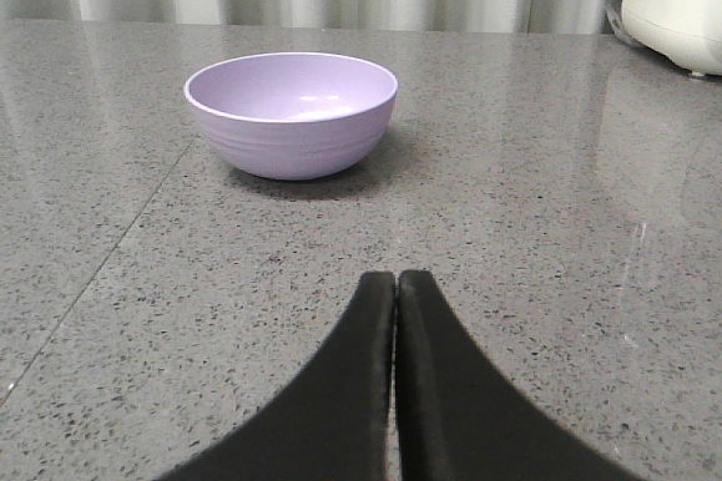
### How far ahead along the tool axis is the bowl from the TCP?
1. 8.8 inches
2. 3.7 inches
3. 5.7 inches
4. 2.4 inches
1. 8.8 inches

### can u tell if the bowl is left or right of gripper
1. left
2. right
1. left

